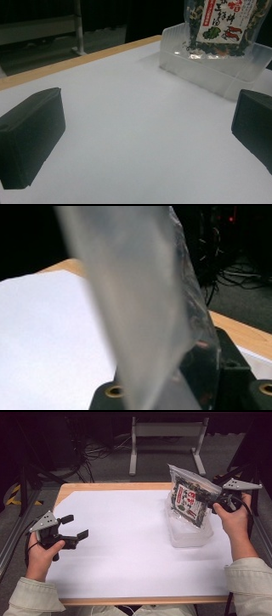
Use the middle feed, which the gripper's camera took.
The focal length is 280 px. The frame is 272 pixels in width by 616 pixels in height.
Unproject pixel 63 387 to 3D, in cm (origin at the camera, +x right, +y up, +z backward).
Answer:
(-9.3, -10.4, -35.8)

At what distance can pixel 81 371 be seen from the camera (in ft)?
1.243

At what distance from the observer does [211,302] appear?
5.468 feet

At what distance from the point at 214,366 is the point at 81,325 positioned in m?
0.406

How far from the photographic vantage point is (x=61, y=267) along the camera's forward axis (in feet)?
2.200

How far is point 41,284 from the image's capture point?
0.603m

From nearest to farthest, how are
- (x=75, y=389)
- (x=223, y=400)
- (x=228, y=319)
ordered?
(x=223, y=400) < (x=75, y=389) < (x=228, y=319)

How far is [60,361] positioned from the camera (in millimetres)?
399

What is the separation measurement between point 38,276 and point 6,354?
255 mm

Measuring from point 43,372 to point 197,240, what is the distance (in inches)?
57.47

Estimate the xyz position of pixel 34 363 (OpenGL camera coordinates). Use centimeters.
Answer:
(-14.5, -8.0, -40.1)

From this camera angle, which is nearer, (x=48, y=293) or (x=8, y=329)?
(x=8, y=329)

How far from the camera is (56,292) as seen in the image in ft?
1.850

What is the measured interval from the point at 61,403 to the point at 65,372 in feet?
0.166

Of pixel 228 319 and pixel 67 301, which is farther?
pixel 67 301

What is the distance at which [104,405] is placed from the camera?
68 mm

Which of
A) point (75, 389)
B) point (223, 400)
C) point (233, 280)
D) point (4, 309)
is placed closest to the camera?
point (223, 400)

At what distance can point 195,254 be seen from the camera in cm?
168.2

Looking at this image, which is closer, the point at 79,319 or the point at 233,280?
the point at 79,319

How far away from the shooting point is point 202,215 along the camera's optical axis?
1.665 m

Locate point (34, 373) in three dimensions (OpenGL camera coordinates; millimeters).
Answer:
(-139, -91, -383)

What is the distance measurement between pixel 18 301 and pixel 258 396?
1.795 ft

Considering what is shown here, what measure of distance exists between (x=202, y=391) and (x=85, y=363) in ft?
1.088
